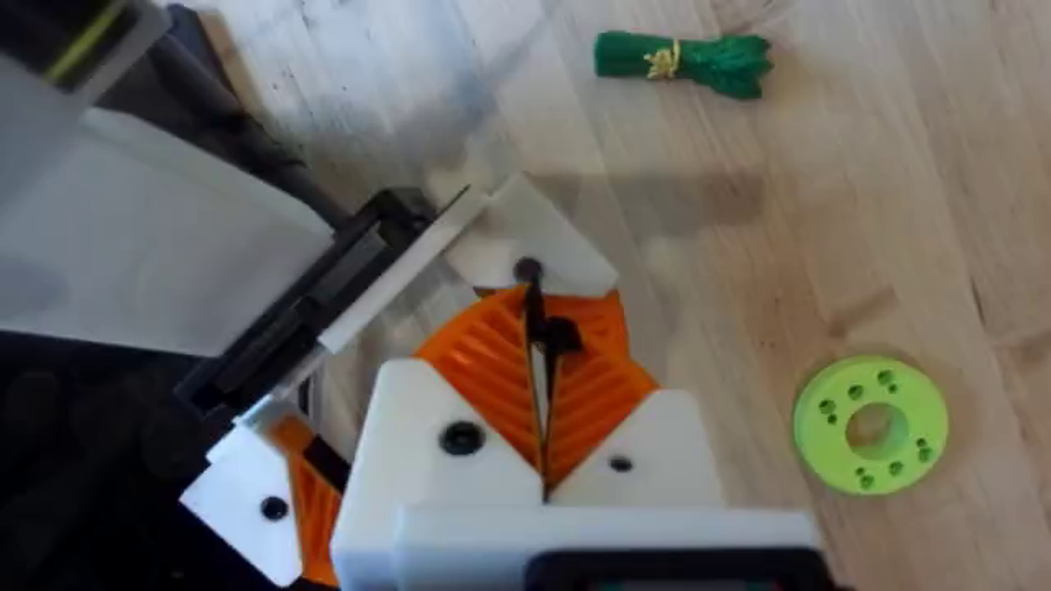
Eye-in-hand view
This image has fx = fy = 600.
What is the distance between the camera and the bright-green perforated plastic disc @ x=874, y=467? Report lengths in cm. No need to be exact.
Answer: 37 cm.
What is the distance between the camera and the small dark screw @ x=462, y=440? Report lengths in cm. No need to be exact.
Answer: 14 cm.
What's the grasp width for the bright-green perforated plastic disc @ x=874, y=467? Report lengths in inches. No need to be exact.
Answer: 4 in.
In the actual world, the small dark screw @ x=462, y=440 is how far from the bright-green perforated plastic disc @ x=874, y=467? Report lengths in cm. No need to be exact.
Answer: 33 cm.
